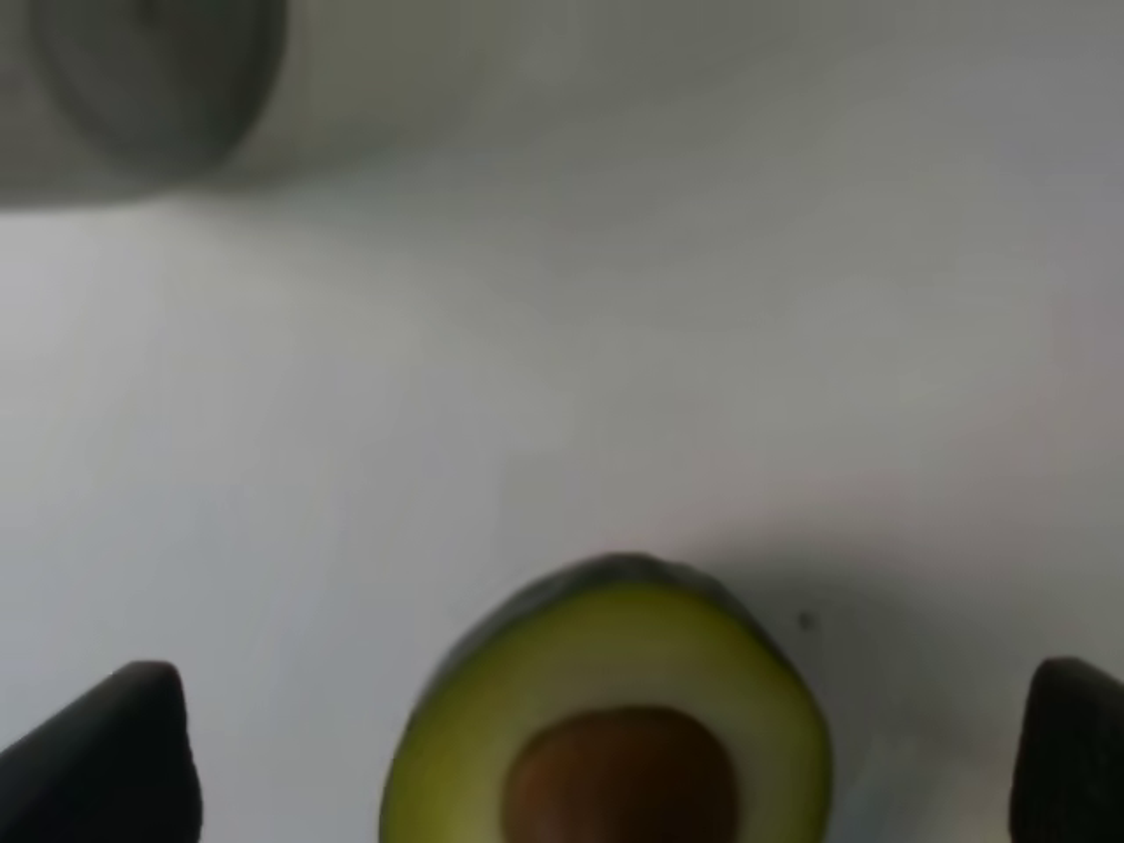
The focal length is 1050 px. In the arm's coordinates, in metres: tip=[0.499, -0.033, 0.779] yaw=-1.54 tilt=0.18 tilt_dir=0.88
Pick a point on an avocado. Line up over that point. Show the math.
Avocado: pixel (605, 650)
Going straight down, the gripper lands at: (615, 620)
Offset right in the image ≈ -0.001 m
Offset up in the image ≈ -0.004 m
Image right, in the arm's axes = (cos(yaw), sin(yaw)) = (cos(-1.54), sin(-1.54)) = (0.031, -1.000)
Image up, in the arm's axes = (-sin(yaw), cos(yaw)) = (1.000, 0.031)
Move = offset right × image right + offset up × image up = -0.001 × (0.031, -1.000) + (-0.004) × (1.000, 0.031) = (-0.004, 0.001) m
New position = tip + move = (0.499, -0.033) + (-0.004, 0.001) = (0.495, -0.032) m
Length of the move = √((-0.004)² + 0.001²) = 0.004 m
Already lined up (within 0.02 m)? 0.004 < 0.02, so yes
